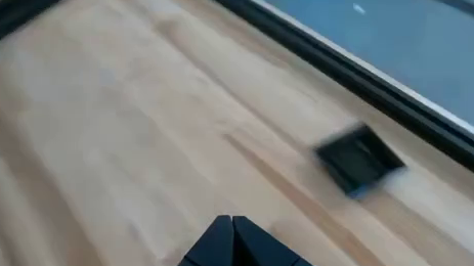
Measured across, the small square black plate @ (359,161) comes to 60 millimeters.
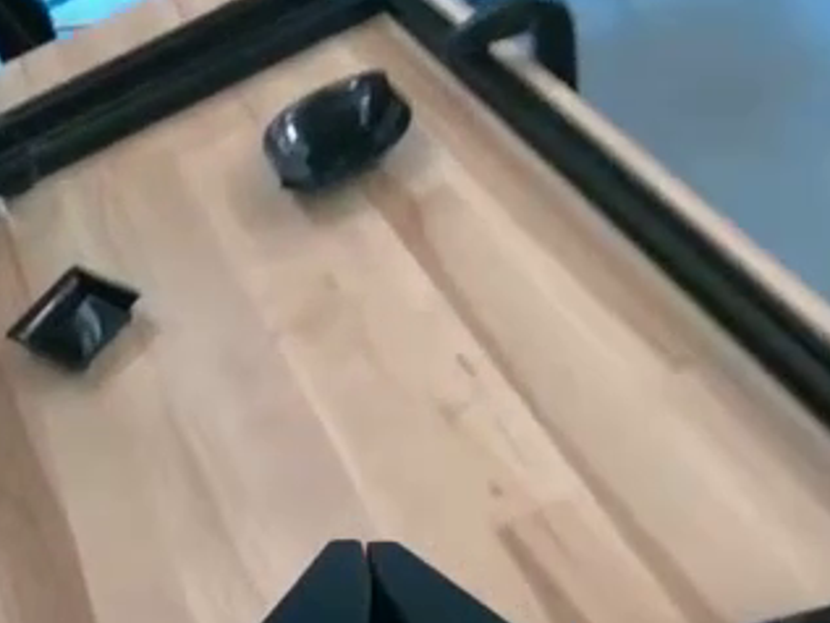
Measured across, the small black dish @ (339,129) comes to 88 millimeters.
